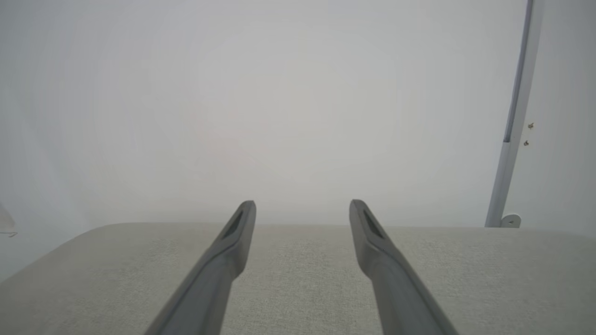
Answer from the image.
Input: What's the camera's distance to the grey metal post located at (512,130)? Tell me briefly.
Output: The grey metal post located at (512,130) has a depth from the camera of 479 millimeters.
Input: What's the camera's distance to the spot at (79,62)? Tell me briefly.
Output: The spot at (79,62) has a depth from the camera of 569 millimeters.
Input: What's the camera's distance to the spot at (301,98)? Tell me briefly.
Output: The spot at (301,98) has a depth from the camera of 504 millimeters.
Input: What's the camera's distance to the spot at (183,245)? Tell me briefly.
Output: The spot at (183,245) has a depth from the camera of 427 millimeters.
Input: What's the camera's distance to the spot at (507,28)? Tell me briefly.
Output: The spot at (507,28) has a depth from the camera of 397 millimeters.
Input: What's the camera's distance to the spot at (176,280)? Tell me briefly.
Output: The spot at (176,280) has a depth from the camera of 337 millimeters.
